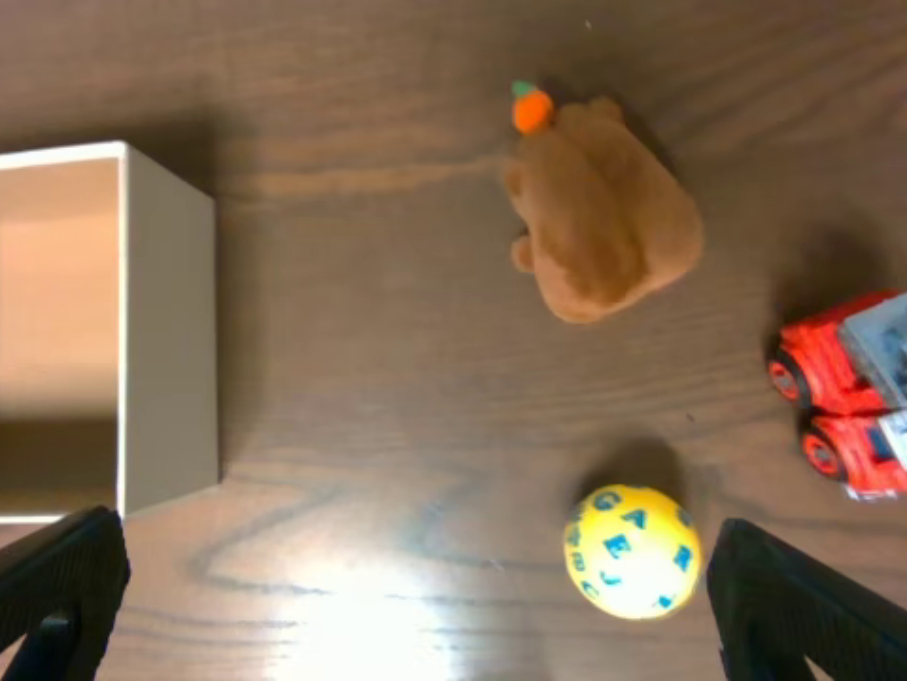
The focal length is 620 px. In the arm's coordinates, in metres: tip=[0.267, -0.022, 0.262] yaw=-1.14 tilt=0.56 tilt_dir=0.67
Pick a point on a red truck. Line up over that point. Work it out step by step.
Red truck: at (877, 362)
Going straight down, the gripper lands at: (479, 449)
Error right in the image ≈ 0.177 m
Error up in the image ≈ 0.044 m
Image right, in the arm's axes = (cos(yaw), sin(yaw)) = (cos(-1.14), sin(-1.14)) = (0.418, -0.909)
Image up, in the arm's axes = (-sin(yaw), cos(yaw)) = (0.909, 0.418)
Move = error right * image right + error up * image up = 0.177 * (0.418, -0.909) + 0.044 * (0.909, 0.418) = (0.114, -0.143) m
New position = tip + move = (0.267, -0.022) + (0.114, -0.143) = (0.381, -0.165) m
Distance to move = sqrt(0.114^2 + (-0.143)^2) = 0.183 m
Lined up before moving (within 0.02 m)? 0.183 >= 0.02, so no
